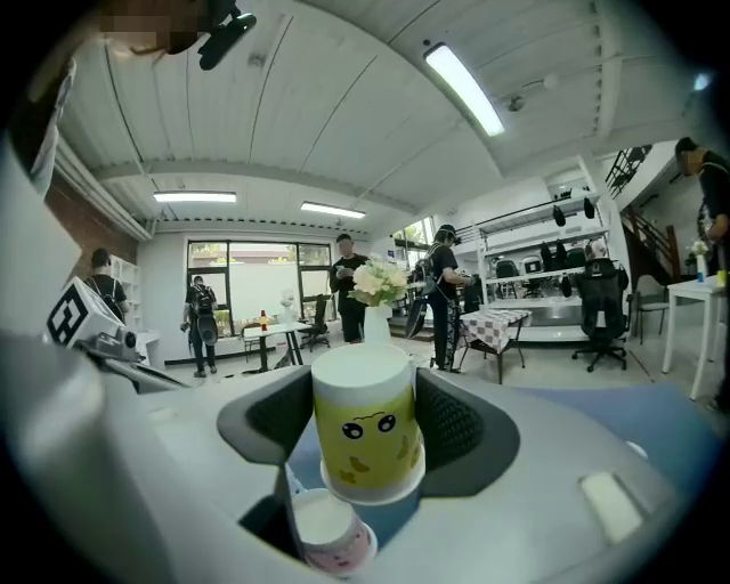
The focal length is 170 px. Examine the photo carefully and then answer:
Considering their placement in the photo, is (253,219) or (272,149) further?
(253,219)

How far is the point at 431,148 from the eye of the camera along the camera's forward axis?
1.922 metres

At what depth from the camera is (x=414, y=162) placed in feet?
7.258

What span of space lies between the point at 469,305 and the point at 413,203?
2430 millimetres

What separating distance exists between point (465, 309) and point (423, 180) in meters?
2.418

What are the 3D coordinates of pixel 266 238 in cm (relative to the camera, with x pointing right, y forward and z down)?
(-241.5, 369.8, -111.9)

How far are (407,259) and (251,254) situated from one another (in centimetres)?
508.0

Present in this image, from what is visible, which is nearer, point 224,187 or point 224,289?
point 224,187

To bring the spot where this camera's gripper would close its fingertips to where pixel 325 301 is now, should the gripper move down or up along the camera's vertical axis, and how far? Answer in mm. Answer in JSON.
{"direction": "down", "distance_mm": 280}

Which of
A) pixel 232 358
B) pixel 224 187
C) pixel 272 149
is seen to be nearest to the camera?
pixel 272 149

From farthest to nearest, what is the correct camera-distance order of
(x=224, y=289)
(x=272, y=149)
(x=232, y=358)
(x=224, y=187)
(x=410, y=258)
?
1. (x=410, y=258)
2. (x=224, y=289)
3. (x=232, y=358)
4. (x=224, y=187)
5. (x=272, y=149)

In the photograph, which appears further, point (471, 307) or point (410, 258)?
point (410, 258)

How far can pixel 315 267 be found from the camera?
4467 mm

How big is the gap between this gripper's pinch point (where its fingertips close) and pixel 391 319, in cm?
474.4

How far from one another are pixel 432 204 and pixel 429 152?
1.554m

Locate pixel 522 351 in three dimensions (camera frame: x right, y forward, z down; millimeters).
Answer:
(2065, 1741, 880)

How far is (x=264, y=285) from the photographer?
12.154ft

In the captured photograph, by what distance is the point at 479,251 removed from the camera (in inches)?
91.82

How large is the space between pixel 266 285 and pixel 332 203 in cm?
241.7

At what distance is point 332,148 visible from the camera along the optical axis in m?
1.828

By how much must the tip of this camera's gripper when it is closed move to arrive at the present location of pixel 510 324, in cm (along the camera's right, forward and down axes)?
(129.5, 116.5, 29.7)

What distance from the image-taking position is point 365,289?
429 mm

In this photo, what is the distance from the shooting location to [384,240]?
5778 millimetres

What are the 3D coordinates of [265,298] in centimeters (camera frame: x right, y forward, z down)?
(-240.0, 369.2, 29.5)

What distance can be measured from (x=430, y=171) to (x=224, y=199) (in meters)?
3.155

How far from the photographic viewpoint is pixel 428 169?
2373 mm

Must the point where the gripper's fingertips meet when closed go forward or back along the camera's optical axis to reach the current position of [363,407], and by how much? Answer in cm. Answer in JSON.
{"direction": "back", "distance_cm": 3.8}
